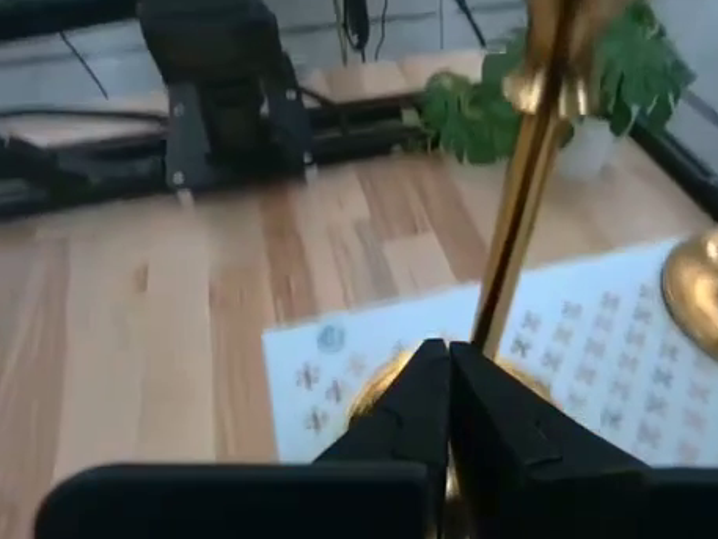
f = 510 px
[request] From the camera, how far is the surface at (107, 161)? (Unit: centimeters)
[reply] The depth is 46.4 centimetres.
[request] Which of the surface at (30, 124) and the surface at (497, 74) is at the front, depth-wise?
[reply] The closer one is the surface at (497, 74).
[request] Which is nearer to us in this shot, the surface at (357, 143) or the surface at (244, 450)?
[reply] That's the surface at (244, 450).
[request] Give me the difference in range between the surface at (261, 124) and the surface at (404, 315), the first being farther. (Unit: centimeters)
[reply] That's about 24.9 centimetres.
